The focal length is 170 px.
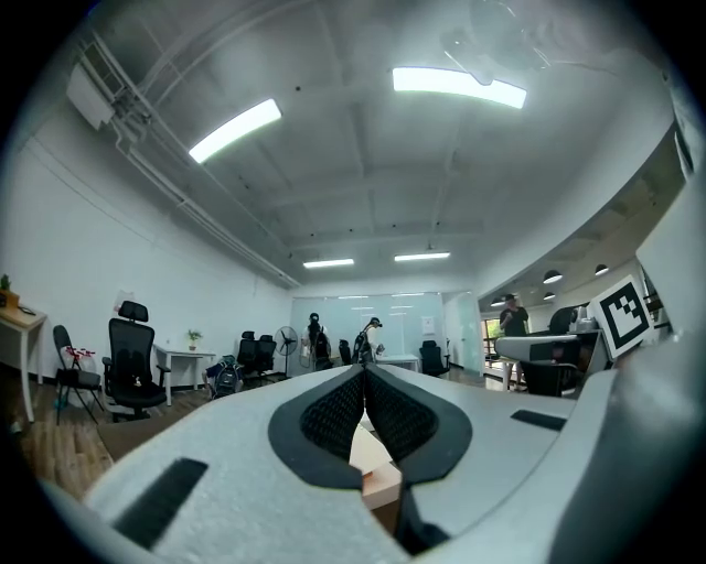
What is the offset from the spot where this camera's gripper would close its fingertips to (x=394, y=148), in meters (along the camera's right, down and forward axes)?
(0.546, -2.137, 2.032)

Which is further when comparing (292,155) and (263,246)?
(263,246)

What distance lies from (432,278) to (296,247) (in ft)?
12.638

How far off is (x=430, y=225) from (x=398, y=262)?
1425mm

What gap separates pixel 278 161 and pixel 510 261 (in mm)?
4782

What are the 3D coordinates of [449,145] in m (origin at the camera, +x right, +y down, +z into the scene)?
(1.414, -2.129, 1.969)

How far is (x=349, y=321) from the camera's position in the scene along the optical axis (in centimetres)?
440.2

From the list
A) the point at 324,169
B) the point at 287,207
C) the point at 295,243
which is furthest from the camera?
the point at 295,243

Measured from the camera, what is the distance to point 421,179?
101.51 inches

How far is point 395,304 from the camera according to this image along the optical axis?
435.7 cm

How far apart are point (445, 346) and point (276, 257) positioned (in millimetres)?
5079

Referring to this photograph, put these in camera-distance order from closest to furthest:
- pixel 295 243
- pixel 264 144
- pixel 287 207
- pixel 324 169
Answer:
pixel 264 144, pixel 324 169, pixel 287 207, pixel 295 243

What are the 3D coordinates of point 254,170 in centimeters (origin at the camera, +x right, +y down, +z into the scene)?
(-182.8, -197.6, 232.2)

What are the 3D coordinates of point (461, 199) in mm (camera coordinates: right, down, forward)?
(2181, -1751, 2994)

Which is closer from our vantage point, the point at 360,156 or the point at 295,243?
the point at 360,156

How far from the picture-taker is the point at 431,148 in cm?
206.9

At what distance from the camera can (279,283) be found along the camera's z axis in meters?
4.617

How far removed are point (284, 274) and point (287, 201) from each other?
6.200ft

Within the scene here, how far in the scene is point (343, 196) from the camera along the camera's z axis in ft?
10.149

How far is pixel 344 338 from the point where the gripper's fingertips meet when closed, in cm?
438.8

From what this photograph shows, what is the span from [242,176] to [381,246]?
361.4cm

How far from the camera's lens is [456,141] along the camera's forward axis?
71.64 inches

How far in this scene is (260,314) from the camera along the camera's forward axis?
3.805 metres

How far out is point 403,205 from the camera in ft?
10.774

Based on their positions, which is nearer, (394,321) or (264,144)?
(264,144)

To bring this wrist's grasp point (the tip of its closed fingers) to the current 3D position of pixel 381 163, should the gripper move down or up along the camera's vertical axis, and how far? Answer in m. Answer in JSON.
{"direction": "up", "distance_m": 2.039}

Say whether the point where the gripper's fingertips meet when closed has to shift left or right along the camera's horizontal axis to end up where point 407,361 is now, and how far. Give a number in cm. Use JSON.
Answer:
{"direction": "right", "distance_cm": 98.5}
